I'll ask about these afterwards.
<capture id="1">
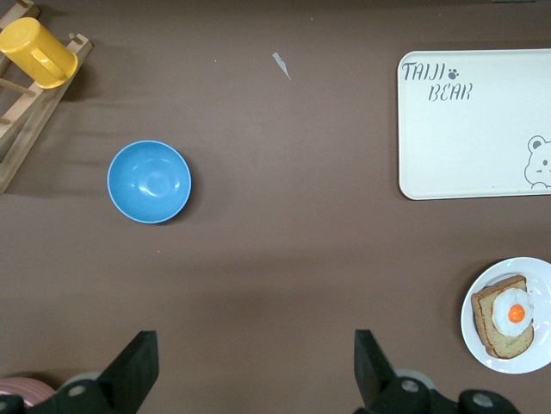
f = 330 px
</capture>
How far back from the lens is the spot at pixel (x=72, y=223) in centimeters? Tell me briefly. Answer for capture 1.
Somewhere near 59.0 cm.
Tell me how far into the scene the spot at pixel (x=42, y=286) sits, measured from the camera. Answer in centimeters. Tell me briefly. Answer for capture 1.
The depth is 59.5 cm.
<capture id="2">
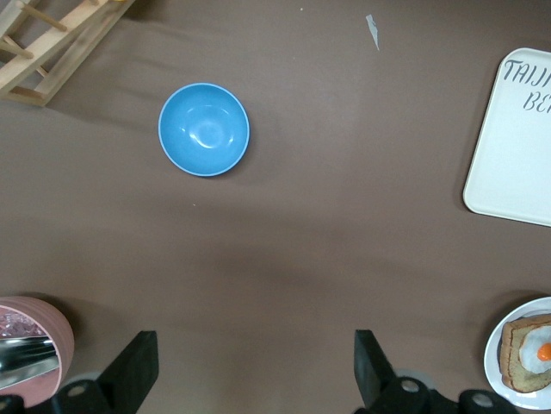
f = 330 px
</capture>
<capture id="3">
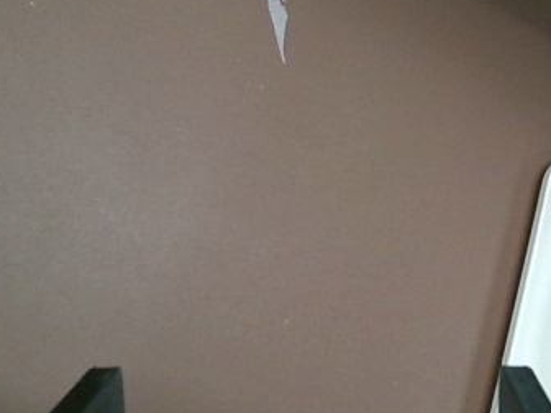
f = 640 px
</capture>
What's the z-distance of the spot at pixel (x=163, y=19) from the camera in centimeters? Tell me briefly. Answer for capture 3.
34.6 cm, roughly.
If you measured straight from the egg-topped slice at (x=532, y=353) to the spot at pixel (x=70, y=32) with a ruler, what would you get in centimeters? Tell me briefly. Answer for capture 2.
Around 89.4 cm, point to point.
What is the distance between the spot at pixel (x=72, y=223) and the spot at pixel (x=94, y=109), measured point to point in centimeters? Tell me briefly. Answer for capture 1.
I'd say 20.4 cm.
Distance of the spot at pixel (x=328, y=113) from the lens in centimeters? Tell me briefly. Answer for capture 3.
Estimated at 37.3 cm.
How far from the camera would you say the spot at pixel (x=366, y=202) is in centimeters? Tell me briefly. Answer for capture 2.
It's about 56.8 cm away.
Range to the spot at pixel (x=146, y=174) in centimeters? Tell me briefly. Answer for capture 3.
Roughly 33.4 cm from the viewpoint.
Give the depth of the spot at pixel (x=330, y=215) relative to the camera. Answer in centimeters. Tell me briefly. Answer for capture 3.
Roughly 36.5 cm.
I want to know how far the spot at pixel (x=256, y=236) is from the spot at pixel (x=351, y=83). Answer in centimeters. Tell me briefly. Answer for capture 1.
Approximately 32.4 cm.
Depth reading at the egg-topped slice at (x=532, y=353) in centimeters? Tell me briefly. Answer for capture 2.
Roughly 58.1 cm.
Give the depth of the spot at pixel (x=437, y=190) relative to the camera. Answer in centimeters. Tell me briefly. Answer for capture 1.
61.8 cm, roughly.
